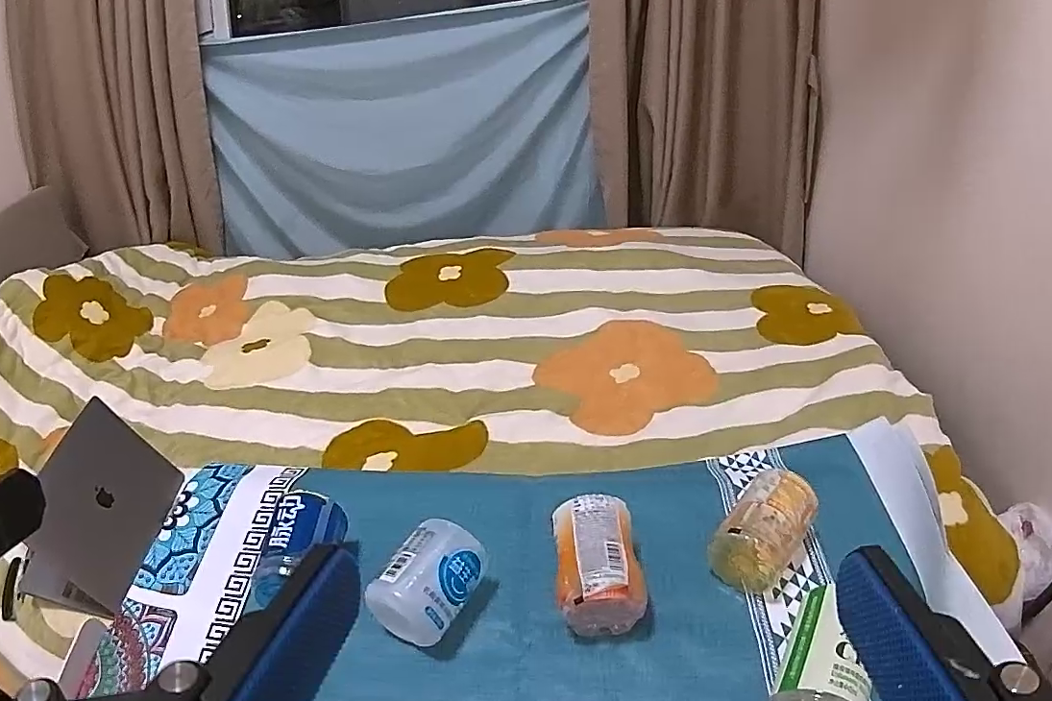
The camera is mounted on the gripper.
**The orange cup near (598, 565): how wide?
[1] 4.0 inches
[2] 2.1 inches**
2

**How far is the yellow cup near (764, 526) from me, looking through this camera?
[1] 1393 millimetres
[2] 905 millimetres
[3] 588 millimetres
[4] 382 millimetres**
4

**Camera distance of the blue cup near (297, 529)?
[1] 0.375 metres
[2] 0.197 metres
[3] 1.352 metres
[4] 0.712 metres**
1

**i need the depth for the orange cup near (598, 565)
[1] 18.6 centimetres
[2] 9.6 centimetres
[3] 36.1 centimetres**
3

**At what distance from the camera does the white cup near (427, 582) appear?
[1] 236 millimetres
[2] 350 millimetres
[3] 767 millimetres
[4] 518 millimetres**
2

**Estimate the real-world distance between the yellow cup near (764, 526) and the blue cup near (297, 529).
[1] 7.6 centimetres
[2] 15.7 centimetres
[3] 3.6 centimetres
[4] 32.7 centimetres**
4

